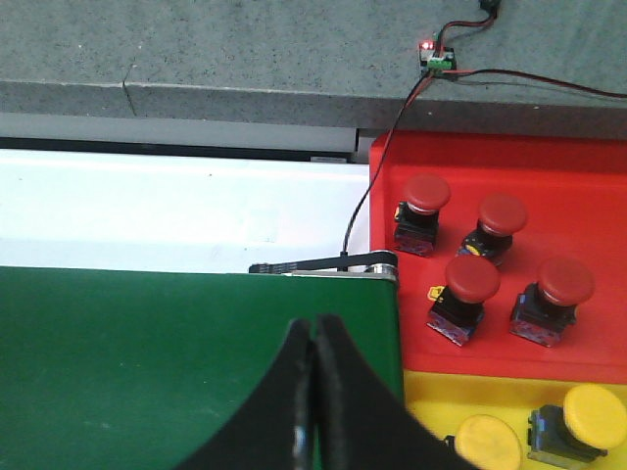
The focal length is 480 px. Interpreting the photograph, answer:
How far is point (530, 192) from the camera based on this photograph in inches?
19.37

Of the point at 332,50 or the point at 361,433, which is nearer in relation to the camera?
the point at 361,433

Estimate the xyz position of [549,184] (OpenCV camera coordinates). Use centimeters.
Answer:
(24.4, -4.0, 49.7)

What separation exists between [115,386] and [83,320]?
0.181 ft

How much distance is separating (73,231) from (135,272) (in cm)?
15.2

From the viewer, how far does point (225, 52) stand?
0.48 m

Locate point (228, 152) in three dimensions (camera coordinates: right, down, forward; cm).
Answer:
(-9.0, -7.9, 53.1)

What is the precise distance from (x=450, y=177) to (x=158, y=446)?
0.37 metres

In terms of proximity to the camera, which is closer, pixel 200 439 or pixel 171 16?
pixel 200 439

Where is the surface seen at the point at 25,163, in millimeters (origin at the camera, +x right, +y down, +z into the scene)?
(-305, -65, 523)

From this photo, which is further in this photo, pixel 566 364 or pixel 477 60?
pixel 477 60

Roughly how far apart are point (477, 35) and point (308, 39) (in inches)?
6.83

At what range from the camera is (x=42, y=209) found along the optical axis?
1.590 ft

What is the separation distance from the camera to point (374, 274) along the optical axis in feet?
1.16

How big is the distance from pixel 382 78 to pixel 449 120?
0.243 feet

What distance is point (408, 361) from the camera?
1.162 feet

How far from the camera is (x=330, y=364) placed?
0.09 metres

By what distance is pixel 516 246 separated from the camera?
0.45 metres

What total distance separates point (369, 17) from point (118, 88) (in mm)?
270

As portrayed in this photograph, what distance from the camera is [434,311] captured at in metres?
0.38

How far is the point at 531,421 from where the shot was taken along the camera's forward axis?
35.0 cm

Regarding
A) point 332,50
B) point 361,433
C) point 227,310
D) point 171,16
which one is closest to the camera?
point 361,433

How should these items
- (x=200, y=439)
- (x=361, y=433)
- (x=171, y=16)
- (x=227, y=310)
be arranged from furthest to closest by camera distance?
(x=171, y=16) > (x=227, y=310) > (x=200, y=439) > (x=361, y=433)
